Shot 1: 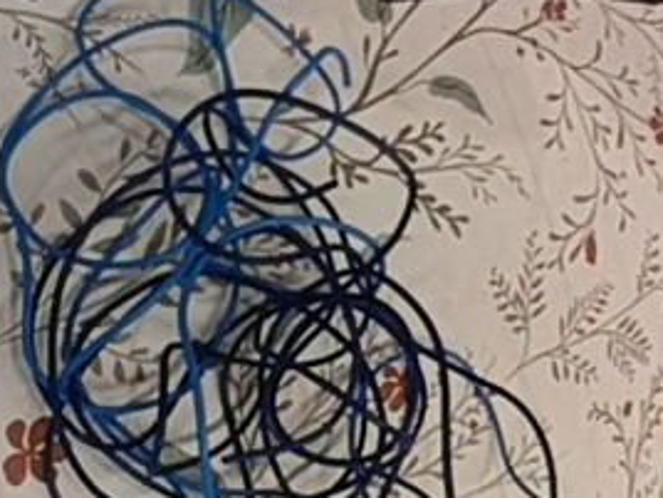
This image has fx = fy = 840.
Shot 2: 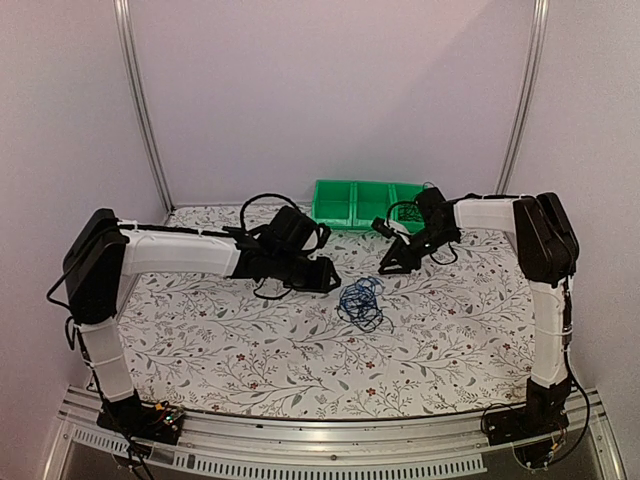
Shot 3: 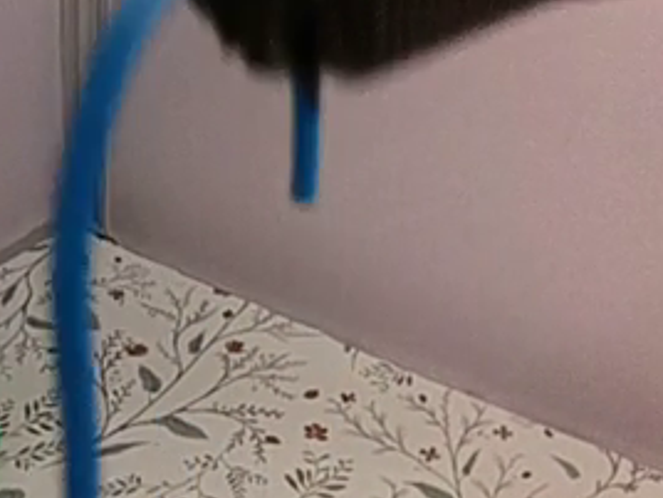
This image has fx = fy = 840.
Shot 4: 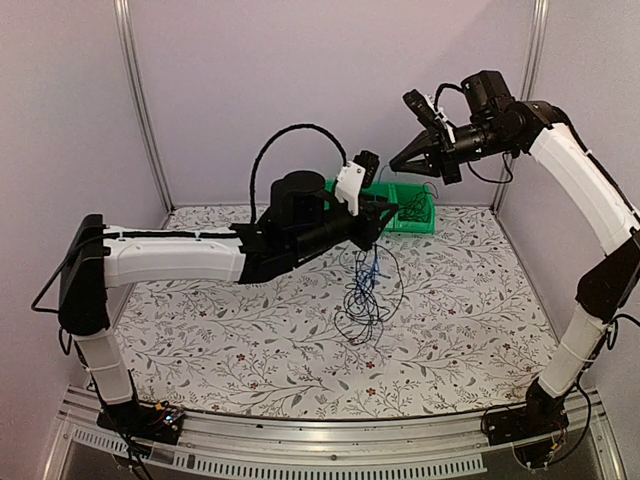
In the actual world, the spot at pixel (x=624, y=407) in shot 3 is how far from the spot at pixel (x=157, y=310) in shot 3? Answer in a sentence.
Between the spot at pixel (x=624, y=407) in shot 3 and the spot at pixel (x=157, y=310) in shot 3, the distance is 381mm.
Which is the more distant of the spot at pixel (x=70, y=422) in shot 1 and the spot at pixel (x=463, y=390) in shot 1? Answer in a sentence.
Of the pair the spot at pixel (x=70, y=422) in shot 1 and the spot at pixel (x=463, y=390) in shot 1, the one farther out is the spot at pixel (x=463, y=390) in shot 1.
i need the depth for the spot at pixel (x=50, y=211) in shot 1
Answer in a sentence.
The depth of the spot at pixel (x=50, y=211) in shot 1 is 189mm.
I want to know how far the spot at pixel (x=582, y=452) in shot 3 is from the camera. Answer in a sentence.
The distance between the lens and the spot at pixel (x=582, y=452) in shot 3 is 582mm.
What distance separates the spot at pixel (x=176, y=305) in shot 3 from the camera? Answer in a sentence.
The spot at pixel (x=176, y=305) in shot 3 appears at a camera distance of 669mm.
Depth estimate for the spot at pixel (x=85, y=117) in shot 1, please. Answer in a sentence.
The spot at pixel (x=85, y=117) in shot 1 sits 197mm from the camera.
